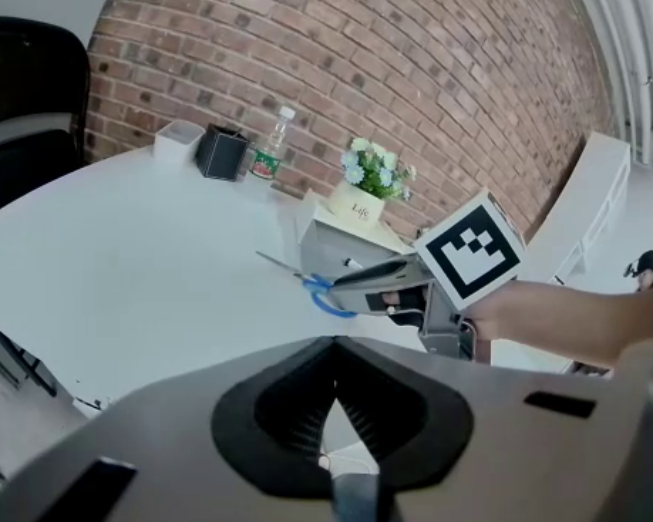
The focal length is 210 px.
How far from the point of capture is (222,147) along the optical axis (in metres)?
0.432

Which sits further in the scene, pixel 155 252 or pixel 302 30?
pixel 302 30

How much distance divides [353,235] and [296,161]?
1.052ft

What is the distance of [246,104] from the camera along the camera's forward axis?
476mm

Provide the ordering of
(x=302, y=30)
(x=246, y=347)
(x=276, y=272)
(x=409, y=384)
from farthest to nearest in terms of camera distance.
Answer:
(x=302, y=30) > (x=276, y=272) > (x=246, y=347) > (x=409, y=384)

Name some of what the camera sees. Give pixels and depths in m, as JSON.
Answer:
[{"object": "scissors", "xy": [313, 285], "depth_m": 0.269}]

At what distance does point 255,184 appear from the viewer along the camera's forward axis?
1.513 feet

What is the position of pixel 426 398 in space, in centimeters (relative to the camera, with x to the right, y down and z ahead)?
(3.0, 4.3, 5.8)

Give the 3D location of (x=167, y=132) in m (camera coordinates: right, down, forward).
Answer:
(-0.415, -0.314, 0.415)

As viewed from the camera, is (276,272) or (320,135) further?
(320,135)

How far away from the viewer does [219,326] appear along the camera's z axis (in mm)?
221

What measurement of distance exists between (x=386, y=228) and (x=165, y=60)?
0.785m

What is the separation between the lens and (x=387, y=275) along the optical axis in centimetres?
22.0

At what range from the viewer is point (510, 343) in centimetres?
56.8

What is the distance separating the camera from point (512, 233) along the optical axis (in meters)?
0.123

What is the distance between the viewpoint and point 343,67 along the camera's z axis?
45.2cm

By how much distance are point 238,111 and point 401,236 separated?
74.5 cm

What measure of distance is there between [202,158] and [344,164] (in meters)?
0.365
